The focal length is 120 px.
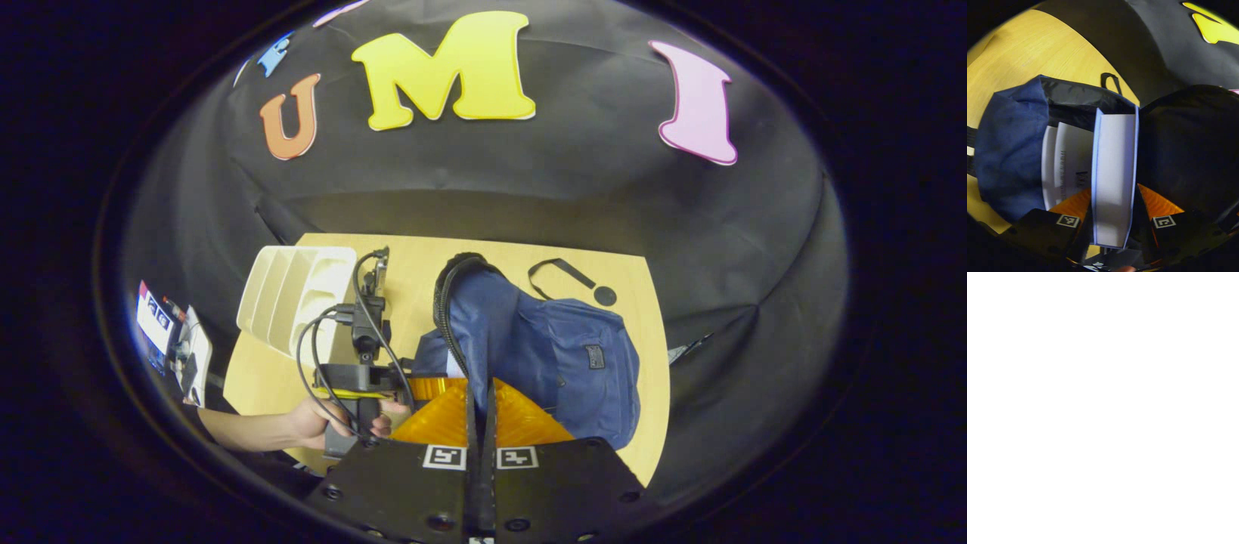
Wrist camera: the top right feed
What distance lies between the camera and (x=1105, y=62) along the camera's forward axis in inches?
13.31

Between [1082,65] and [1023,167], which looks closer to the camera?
[1023,167]

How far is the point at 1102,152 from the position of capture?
0.10m

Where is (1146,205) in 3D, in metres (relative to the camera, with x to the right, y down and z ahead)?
(0.034, 0.068, 0.081)

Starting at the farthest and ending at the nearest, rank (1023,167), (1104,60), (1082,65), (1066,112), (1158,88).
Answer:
1. (1158,88)
2. (1104,60)
3. (1082,65)
4. (1066,112)
5. (1023,167)

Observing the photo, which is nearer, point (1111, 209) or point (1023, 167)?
point (1111, 209)

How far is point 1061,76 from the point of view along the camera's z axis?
0.21m

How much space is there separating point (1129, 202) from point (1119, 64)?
447 mm

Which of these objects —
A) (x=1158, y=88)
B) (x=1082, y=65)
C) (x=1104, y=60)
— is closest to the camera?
(x=1082, y=65)

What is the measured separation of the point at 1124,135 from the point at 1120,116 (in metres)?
0.02

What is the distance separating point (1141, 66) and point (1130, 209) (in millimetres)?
438

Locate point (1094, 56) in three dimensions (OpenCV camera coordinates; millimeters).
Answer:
(-38, -273, 288)

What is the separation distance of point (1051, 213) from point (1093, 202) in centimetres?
4.2

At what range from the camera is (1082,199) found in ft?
0.32

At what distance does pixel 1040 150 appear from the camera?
0.503 ft

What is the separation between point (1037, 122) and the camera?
14.9 centimetres

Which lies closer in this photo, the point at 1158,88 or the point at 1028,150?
the point at 1028,150

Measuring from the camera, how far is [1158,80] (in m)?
0.38

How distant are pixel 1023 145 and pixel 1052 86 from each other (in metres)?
0.10

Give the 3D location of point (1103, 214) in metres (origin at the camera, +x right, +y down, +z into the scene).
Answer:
(-0.003, 0.084, 0.089)

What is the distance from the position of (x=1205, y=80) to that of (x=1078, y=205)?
0.48 m

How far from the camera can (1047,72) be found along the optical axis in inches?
7.09

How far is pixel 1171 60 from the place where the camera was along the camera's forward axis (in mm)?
251
